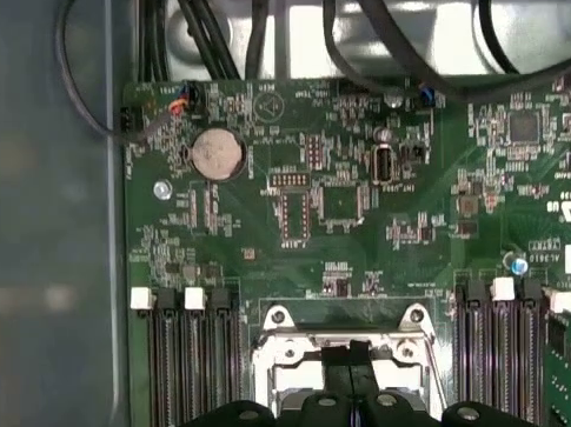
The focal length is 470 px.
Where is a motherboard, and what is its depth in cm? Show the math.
Pixel: (505, 247)
Endpoints: (409, 83), (416, 394)
Apparent span = √((416 - 409)² + (394 - 83)²) = 311 px
True span ≈ 12.4 cm
Depth = focal length · true span / apparent span = 470 · 12.4 / 311 = 18.7 cm
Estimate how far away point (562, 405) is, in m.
0.168
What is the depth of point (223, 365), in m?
0.189
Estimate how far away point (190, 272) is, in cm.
18.8
